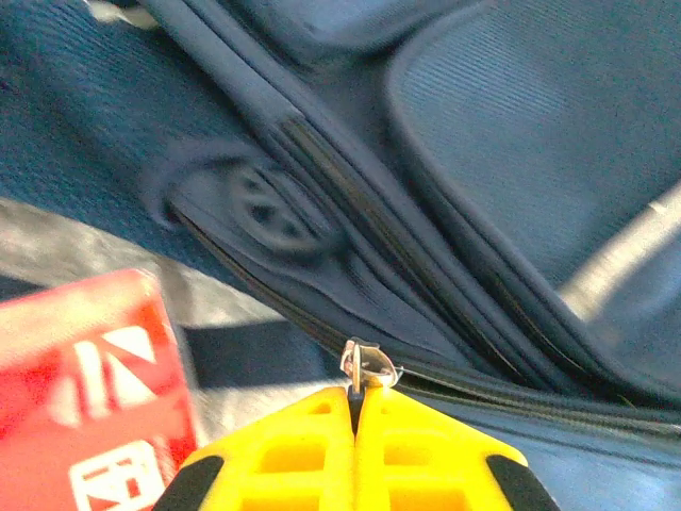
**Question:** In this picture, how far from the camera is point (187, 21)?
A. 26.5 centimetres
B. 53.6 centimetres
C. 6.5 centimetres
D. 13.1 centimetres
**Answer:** D.

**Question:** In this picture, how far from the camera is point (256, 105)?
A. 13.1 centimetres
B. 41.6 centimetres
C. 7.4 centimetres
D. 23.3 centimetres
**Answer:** A.

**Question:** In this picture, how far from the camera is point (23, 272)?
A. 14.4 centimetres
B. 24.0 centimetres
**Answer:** A.

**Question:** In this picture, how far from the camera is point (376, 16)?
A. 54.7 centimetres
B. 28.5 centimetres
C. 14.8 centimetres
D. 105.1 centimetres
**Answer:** C.

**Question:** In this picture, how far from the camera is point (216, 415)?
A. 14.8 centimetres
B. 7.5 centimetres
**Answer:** A.

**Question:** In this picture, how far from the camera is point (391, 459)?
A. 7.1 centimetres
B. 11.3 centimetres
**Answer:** A.

